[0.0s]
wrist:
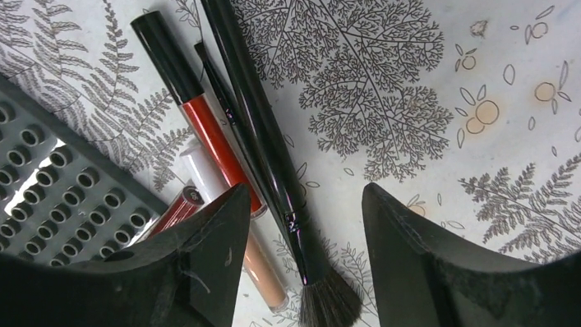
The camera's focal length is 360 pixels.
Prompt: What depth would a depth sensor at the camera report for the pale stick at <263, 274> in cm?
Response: 19.6

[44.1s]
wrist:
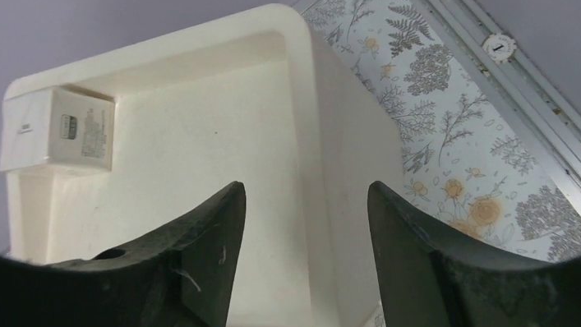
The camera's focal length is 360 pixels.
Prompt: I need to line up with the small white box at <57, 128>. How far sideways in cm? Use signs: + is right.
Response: -17.1

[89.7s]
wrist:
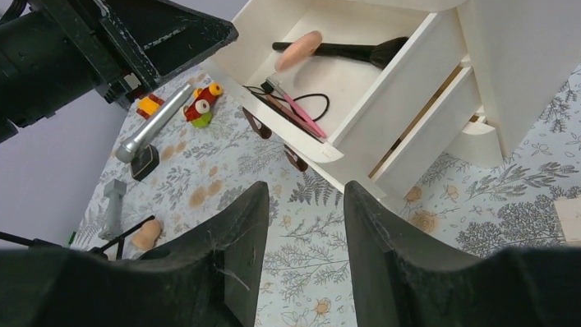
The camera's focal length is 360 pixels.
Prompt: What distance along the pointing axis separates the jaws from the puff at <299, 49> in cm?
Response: 24.2

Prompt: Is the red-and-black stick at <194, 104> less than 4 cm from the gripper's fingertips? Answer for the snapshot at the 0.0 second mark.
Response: no

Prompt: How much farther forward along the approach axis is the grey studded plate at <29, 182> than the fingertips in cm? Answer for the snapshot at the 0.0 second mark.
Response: 2.1

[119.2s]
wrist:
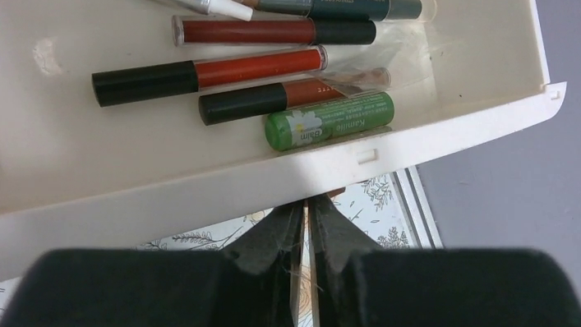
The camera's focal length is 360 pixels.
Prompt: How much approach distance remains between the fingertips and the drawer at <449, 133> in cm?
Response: 1.5

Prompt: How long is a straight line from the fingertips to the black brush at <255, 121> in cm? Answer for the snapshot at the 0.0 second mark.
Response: 3.8

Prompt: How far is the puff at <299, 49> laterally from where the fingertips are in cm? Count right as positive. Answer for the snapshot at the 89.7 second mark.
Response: -0.8

